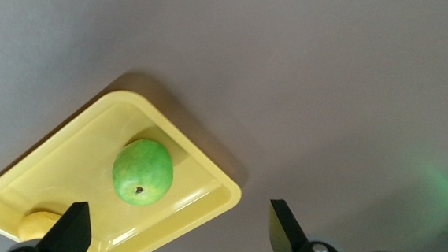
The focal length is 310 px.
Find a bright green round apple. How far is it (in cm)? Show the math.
Pixel: (143, 168)
Endpoints: (142, 139), (142, 205)
Size in the image = 205 − 139 = 66 px
True size ≈ 8.3 cm
Distance = focal length × true size ÷ size in the image = 310 × 8.3 ÷ 66 = 39.0 cm
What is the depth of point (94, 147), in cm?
42.1
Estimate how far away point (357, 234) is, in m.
0.58
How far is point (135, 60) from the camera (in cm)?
35.8
